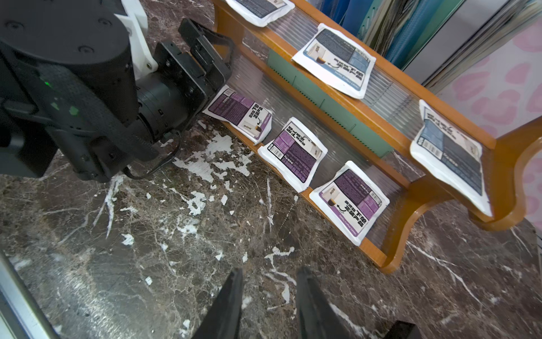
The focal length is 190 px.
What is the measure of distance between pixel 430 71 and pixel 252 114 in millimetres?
333

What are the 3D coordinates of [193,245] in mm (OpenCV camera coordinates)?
(-102, 95, 256)

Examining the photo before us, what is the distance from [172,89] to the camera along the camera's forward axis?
0.636 feet

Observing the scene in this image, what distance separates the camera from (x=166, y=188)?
0.917 ft

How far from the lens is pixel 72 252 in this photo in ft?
0.722

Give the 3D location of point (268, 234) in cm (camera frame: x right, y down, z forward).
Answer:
(-0.1, 9.1, 28.9)

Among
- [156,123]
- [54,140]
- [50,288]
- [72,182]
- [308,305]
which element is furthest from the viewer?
[72,182]

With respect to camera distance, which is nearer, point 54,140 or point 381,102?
point 54,140

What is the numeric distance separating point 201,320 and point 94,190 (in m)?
0.210

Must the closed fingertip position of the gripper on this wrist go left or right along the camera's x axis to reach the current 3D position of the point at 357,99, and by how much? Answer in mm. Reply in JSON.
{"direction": "right", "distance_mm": 106}

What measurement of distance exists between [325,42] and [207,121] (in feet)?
0.745

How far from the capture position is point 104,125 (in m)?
0.117

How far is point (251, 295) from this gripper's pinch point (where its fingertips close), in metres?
0.185

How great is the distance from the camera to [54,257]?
0.214 m

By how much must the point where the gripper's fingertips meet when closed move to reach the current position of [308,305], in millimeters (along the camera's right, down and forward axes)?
(14, -2, -22)

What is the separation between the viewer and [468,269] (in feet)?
1.172

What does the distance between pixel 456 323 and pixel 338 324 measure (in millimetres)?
412

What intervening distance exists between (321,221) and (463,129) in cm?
23.6

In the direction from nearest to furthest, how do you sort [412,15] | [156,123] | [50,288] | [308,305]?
1. [308,305]
2. [156,123]
3. [50,288]
4. [412,15]

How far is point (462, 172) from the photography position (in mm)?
199

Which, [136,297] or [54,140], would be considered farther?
[136,297]

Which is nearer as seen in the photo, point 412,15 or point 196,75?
point 196,75

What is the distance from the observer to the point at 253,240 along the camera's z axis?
0.279 metres

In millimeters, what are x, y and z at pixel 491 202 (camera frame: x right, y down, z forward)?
(233, 31, 198)

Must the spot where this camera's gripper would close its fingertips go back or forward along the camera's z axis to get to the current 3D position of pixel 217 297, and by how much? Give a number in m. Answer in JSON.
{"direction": "back", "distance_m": 0.022}

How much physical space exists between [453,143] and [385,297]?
0.746 feet

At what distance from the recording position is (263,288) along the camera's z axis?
25.4 centimetres
